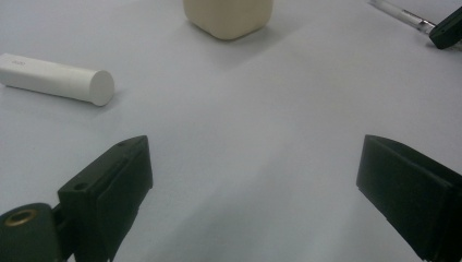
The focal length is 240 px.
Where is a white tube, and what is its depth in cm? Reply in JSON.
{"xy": [57, 79], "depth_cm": 17.0}
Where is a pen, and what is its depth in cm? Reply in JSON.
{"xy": [401, 13], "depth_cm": 30.7}
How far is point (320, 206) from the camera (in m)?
0.138
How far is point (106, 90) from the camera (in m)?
0.179
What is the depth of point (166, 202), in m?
0.135
